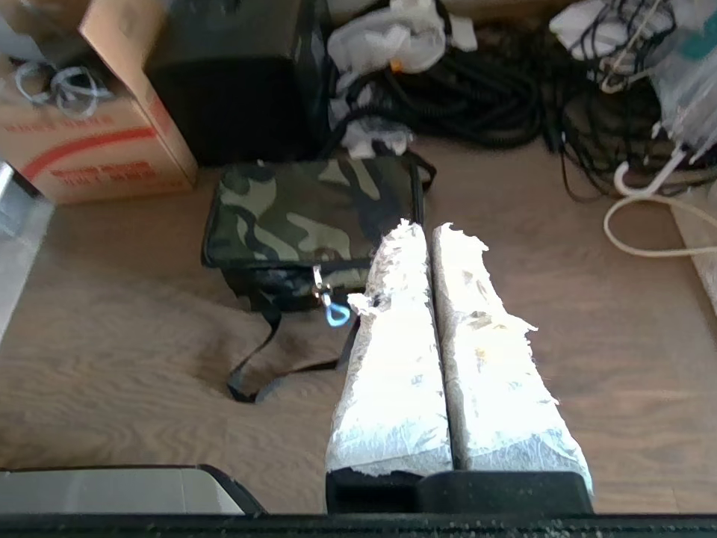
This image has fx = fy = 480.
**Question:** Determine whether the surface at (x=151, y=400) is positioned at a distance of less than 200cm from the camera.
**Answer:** yes

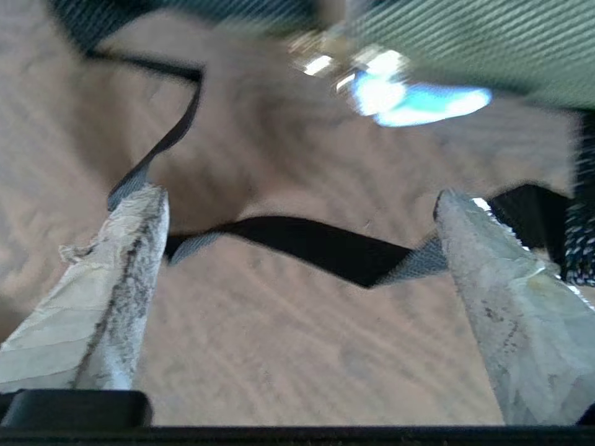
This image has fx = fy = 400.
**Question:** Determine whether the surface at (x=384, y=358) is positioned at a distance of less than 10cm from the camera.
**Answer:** no

